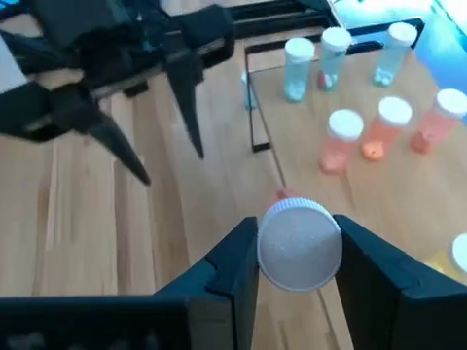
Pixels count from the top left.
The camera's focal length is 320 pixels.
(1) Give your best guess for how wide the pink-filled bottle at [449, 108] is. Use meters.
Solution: 0.023
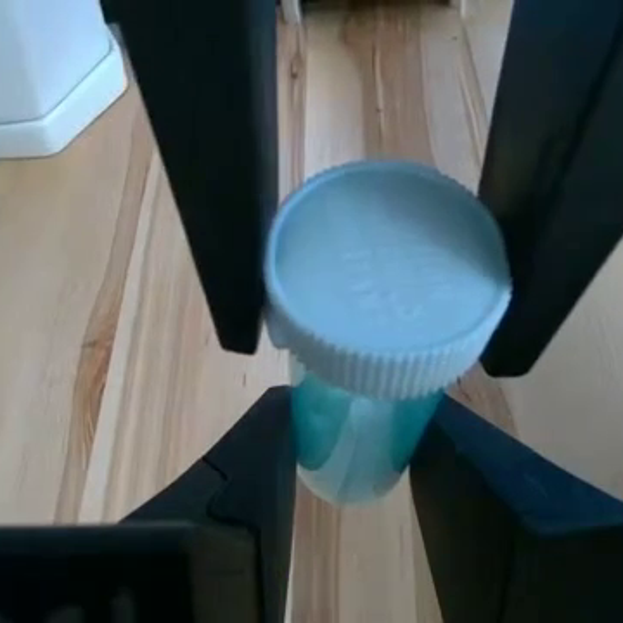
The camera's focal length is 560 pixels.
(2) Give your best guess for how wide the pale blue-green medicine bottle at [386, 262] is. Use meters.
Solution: 0.025
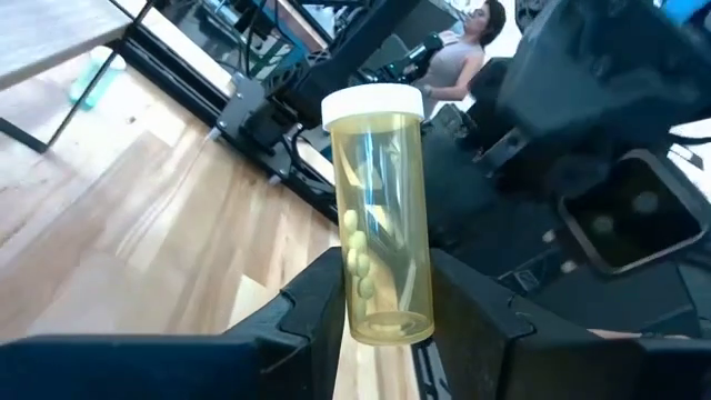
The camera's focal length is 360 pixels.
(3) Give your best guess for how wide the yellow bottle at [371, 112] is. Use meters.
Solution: 0.024
